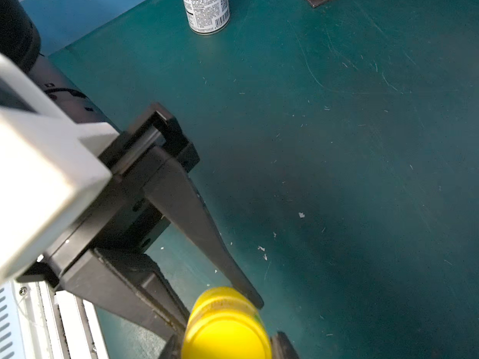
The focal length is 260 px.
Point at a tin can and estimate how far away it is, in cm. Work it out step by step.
Pixel: (207, 3)
Endpoints: (186, 12), (228, 6)
Size in the image = sqrt((228 - 186)**2 + (12 - 6)**2) = 42 px
Physical size ~ 6.9 cm
Depth = focal length * physical size / size in the image = 260 * 6.9 / 42 = 42.7 cm
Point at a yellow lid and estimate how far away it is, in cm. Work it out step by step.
Pixel: (225, 355)
Endpoints: (181, 350), (271, 350)
Size in the image = 271 - 181 = 90 px
Physical size ~ 3.0 cm
Depth = focal length * physical size / size in the image = 260 * 3.0 / 90 = 8.7 cm
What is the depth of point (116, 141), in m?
0.125
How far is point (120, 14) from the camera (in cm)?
50.9
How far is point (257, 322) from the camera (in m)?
0.090
